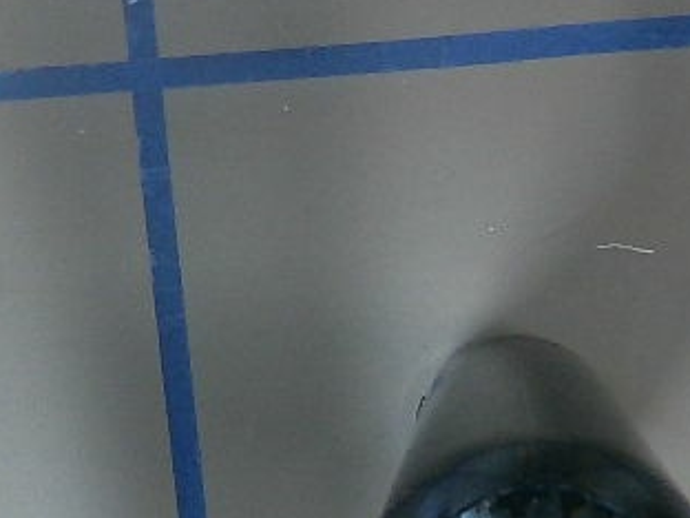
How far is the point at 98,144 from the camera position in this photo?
0.356 meters

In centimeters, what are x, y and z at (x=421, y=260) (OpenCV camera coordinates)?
(2.6, 0.0, 34.2)

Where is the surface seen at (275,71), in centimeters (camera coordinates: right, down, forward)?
(-2.2, -6.1, 34.4)

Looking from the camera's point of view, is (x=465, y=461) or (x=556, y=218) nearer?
(x=465, y=461)

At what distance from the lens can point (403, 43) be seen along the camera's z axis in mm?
336

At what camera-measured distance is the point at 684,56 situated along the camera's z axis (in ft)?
1.057

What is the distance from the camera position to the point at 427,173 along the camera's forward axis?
13.35 inches

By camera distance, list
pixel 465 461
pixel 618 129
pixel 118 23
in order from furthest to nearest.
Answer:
pixel 118 23 > pixel 618 129 > pixel 465 461

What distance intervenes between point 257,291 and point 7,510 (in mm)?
119

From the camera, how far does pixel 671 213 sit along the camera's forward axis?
32.8 cm

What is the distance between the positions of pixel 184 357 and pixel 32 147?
0.086 meters

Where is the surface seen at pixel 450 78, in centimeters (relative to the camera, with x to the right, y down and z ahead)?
(3.4, -5.9, 33.5)

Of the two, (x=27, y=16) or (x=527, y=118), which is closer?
(x=527, y=118)

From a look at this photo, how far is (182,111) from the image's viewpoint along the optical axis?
1.148ft

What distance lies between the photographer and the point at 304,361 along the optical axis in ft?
1.156

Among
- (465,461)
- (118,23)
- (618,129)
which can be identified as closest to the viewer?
(465,461)

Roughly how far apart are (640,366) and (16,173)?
0.718ft

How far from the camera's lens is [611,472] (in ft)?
0.627

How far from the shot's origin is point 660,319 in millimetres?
331

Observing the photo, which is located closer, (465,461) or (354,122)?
(465,461)

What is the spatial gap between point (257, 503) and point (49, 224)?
118 mm

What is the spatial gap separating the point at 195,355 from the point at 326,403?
0.047 m

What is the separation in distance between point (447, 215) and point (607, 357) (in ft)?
0.235
